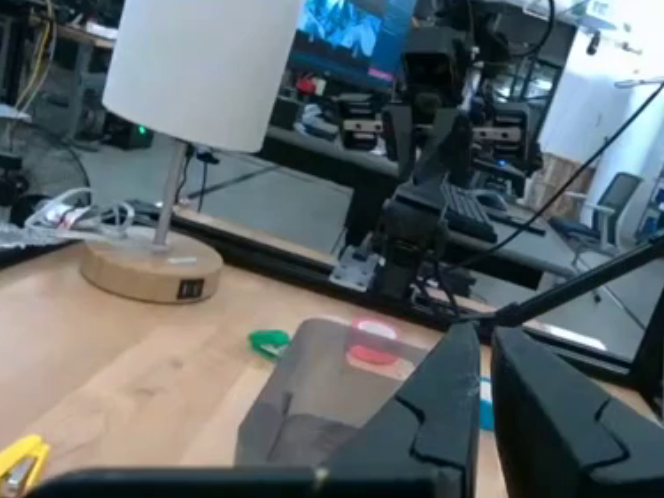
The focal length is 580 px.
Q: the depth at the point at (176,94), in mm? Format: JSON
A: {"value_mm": 550}
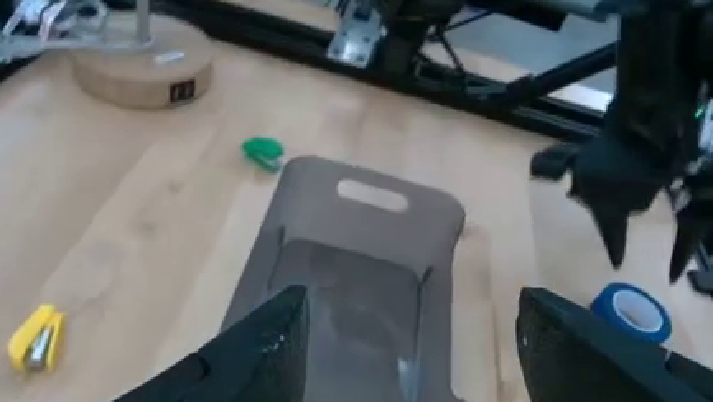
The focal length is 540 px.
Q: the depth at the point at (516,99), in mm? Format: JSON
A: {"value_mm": 660}
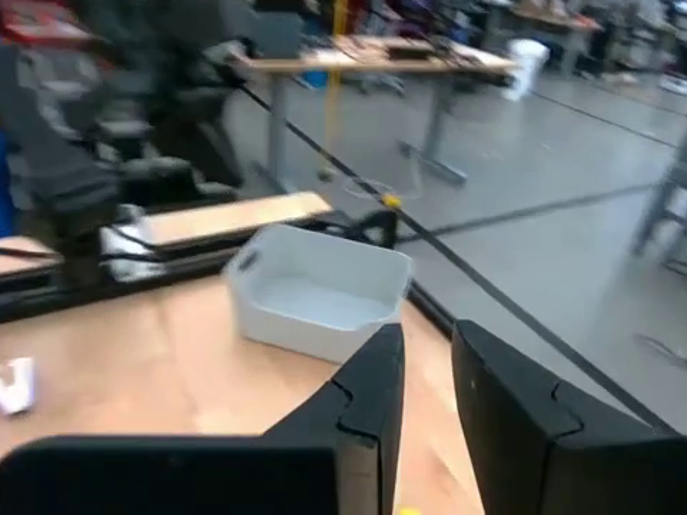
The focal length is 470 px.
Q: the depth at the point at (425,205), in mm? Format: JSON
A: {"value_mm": 2869}
